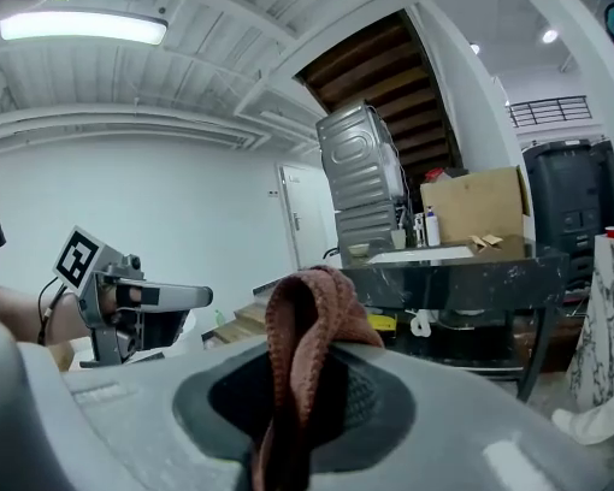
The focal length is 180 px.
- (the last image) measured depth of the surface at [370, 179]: 4 feet
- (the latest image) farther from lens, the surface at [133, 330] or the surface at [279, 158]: The surface at [279, 158]
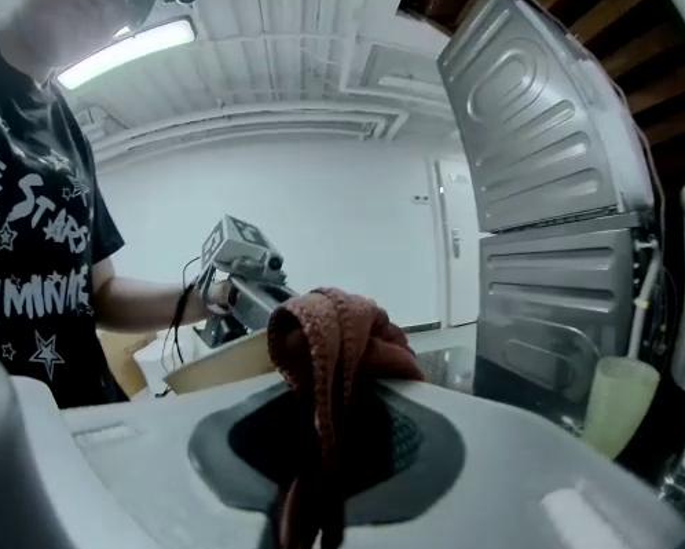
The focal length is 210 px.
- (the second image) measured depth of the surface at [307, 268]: 7 feet
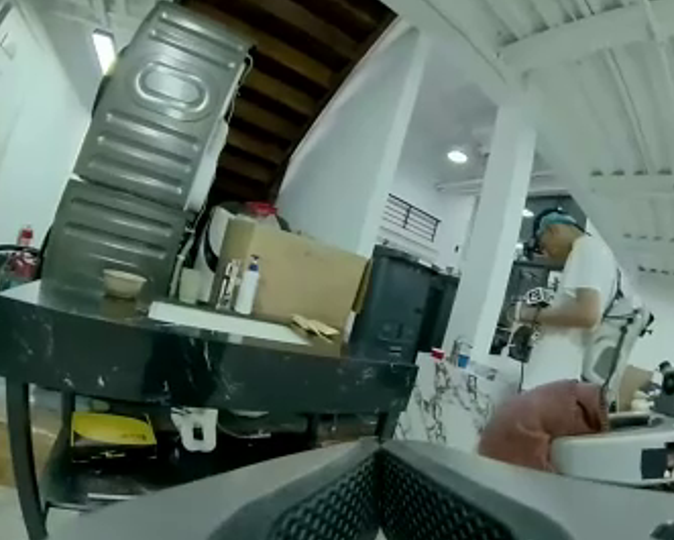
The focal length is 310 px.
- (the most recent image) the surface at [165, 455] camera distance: 3 feet
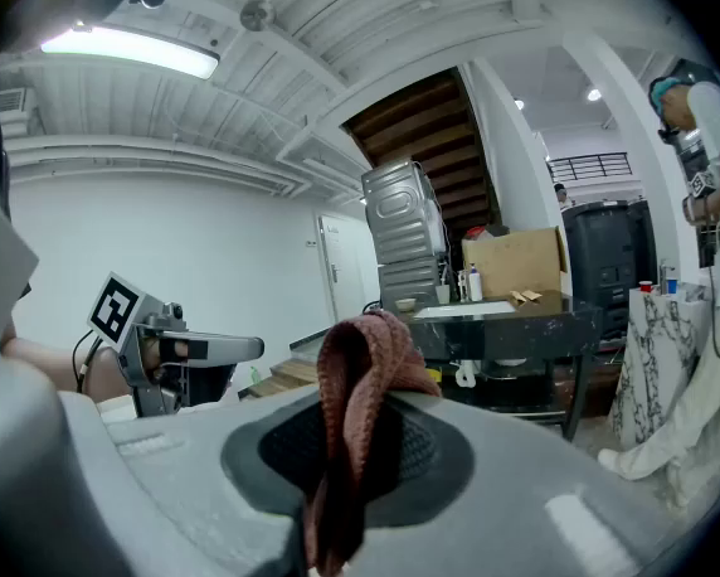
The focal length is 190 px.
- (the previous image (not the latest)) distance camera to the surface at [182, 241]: 4 feet
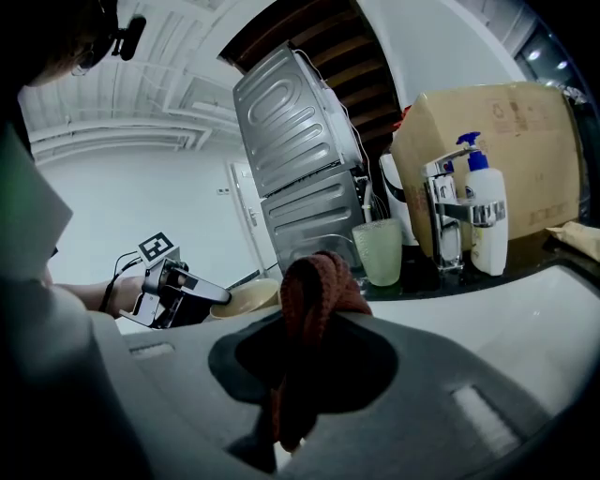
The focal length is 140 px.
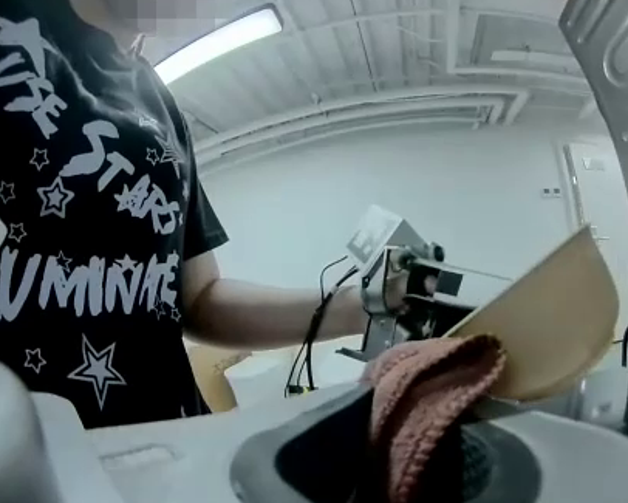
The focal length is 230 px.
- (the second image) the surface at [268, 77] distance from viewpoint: 5 feet
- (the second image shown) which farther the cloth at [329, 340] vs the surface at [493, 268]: The surface at [493, 268]
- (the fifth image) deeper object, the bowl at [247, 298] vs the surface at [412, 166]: The surface at [412, 166]
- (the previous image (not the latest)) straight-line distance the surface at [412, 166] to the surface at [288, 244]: 2 feet
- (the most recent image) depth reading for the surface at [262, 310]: 1 foot
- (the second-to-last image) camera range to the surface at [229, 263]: 6 feet
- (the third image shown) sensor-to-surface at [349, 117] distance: 7 feet
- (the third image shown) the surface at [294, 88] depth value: 7 feet
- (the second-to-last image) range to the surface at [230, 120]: 5 feet
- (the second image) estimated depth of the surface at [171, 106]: 5 feet
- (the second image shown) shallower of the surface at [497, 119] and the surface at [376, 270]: The surface at [497, 119]
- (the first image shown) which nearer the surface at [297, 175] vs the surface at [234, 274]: The surface at [234, 274]
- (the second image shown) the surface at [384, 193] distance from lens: 7 feet
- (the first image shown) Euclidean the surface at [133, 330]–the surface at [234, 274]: 8 feet
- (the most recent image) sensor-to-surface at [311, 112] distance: 7 feet
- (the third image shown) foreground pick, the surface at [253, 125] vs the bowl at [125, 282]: The bowl at [125, 282]
